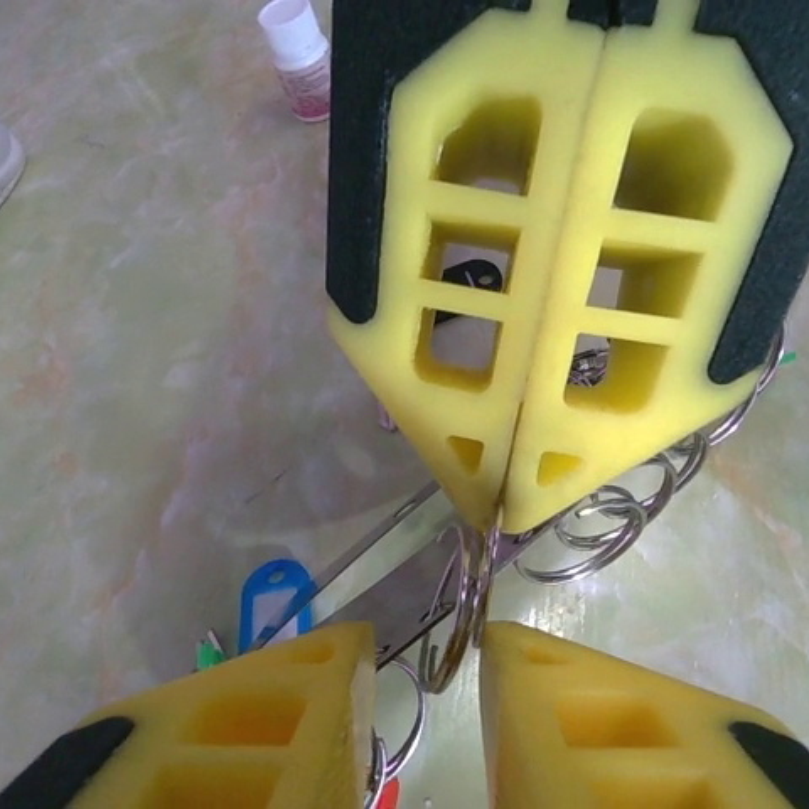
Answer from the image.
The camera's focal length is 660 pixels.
Operator: With pixel x increasing to the right, is the blue tag at (273, 602)'s x-coordinate minus the image centre's x negative or positive? Return JSON.
Robot: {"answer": "negative"}
Operator: If the small white-capped vial at (295, 49) and the blue tag at (273, 602) were slid sideways until both sat on one line of sight from the camera, which would block the view of the other, the blue tag at (273, 602) or the small white-capped vial at (295, 49)? Return JSON.
Robot: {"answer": "the blue tag"}
Operator: With y measured upward from the image's bottom edge, is the y of the blue tag at (273, 602) less than the y of the small white-capped vial at (295, 49)? Return JSON.
Robot: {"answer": "yes"}
Operator: After a quarter turn to the right, which edge would the blue tag at (273, 602) be closer to, the top or bottom? Return JSON.
Robot: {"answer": "top"}
